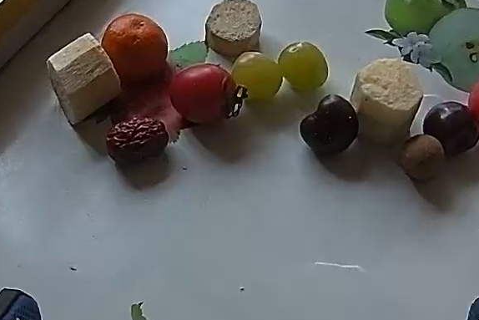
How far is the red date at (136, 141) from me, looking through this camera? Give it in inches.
9.2 in

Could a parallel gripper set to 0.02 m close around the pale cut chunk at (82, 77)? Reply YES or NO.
NO

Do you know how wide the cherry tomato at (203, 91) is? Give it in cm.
3.3 cm

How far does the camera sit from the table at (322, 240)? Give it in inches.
8.7 in

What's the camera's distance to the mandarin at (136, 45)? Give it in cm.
25.4 cm

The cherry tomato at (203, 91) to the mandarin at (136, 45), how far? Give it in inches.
1.8 in

